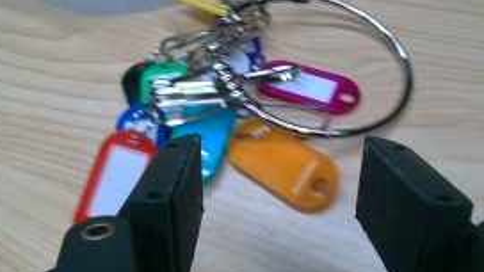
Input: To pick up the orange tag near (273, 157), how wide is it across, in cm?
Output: 2.2 centimeters
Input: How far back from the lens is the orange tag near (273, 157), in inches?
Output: 5.8 inches
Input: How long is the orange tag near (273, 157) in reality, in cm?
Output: 4.6 centimeters
